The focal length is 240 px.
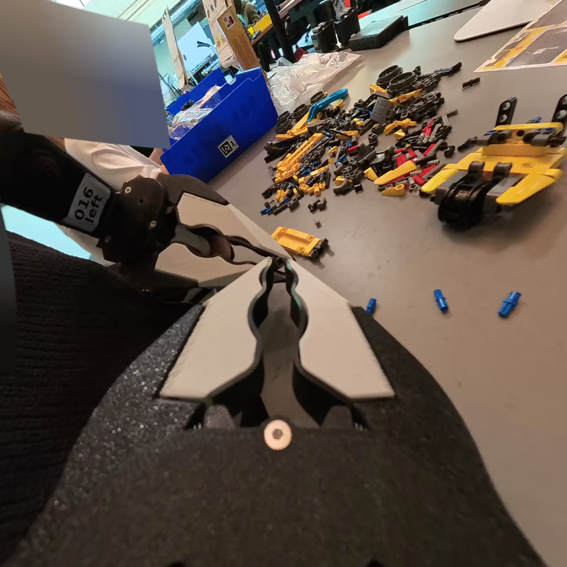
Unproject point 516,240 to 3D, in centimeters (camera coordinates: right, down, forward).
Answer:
(15.5, -2.8, 15.8)

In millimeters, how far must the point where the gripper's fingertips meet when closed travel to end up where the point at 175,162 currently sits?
499

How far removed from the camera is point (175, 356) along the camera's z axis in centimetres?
7.5

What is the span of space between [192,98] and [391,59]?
78.88 inches

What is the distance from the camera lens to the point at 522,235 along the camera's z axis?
6.21 inches

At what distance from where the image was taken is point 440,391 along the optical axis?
2.56 inches

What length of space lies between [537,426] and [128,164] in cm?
48.2

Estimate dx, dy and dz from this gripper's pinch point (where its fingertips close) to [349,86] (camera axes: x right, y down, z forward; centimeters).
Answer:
(12.8, -36.6, 30.5)

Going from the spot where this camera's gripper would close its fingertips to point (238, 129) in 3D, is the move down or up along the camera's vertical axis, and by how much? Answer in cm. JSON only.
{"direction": "up", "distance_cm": 33.1}

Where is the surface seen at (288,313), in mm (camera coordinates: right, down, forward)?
(4, 28, 223)

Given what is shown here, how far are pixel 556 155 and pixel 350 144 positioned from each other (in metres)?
0.216

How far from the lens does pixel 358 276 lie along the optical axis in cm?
20.6

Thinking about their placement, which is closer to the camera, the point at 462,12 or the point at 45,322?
the point at 45,322

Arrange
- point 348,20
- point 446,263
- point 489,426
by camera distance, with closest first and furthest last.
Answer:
point 489,426, point 446,263, point 348,20

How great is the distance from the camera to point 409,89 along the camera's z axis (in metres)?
0.329

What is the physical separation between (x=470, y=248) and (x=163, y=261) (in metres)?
0.225

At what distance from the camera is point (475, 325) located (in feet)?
0.471

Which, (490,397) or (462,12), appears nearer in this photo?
(490,397)

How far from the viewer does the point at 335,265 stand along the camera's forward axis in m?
0.226

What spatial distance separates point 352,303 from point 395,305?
0.105ft

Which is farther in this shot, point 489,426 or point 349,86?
point 349,86

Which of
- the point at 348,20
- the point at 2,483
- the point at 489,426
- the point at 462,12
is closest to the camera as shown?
the point at 2,483

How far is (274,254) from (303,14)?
10.633 ft

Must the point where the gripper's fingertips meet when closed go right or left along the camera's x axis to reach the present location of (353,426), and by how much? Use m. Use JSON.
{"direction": "right", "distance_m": 0.018}

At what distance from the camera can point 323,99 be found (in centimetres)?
43.2

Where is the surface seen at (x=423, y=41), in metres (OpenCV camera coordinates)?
(0.237, -0.410, 0.402)

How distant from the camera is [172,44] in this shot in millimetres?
1850
